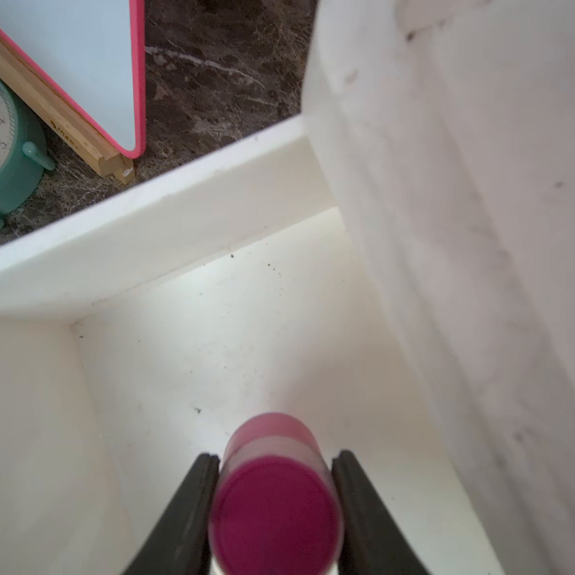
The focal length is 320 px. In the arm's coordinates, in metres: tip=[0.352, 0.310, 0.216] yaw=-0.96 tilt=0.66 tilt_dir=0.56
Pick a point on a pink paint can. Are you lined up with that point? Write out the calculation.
Pink paint can: pixel (276, 513)
Going straight down, the gripper lands at: (272, 472)
Error right in the picture ≈ -0.001 m
Error up in the picture ≈ -0.001 m
Picture right, in the arm's axes = (cos(yaw), sin(yaw)) = (cos(-0.96), sin(-0.96)) = (0.574, -0.819)
Picture up, in the arm's axes = (-sin(yaw), cos(yaw)) = (0.819, 0.574)
Move = error right × picture right + error up × picture up = -0.001 × (0.574, -0.819) + (-0.001) × (0.819, 0.574) = (-0.001, 0.000) m
Goal = tip + move = (0.352, 0.310) + (-0.001, 0.000) = (0.351, 0.310) m
Distance to move = √((-0.001)² + 0.000²) = 0.001 m
Lined up (within 0.02 m)? 0.001 < 0.02, so yes
